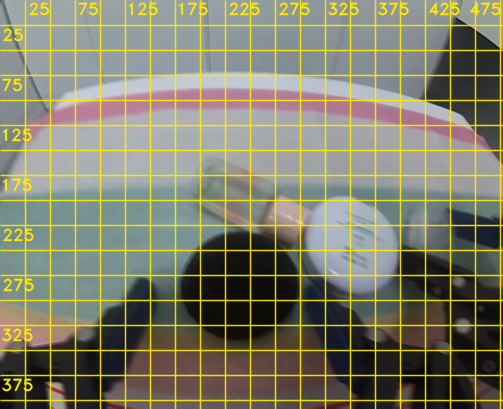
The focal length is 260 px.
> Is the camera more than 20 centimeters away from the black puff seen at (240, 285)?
No.
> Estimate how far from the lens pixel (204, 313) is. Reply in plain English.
Its depth is about 10 centimeters.
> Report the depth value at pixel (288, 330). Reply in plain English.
Estimated at 11 centimeters.
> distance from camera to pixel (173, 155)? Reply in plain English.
Depth: 17 centimeters.
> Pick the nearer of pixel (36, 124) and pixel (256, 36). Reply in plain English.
It looks like pixel (36, 124) is nearer.
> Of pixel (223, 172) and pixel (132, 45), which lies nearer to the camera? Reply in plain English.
It looks like pixel (223, 172) is nearer.
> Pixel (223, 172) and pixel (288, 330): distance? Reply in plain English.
It's about 8 centimeters.
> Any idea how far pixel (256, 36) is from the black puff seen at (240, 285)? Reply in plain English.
The distance is about 90 centimeters.
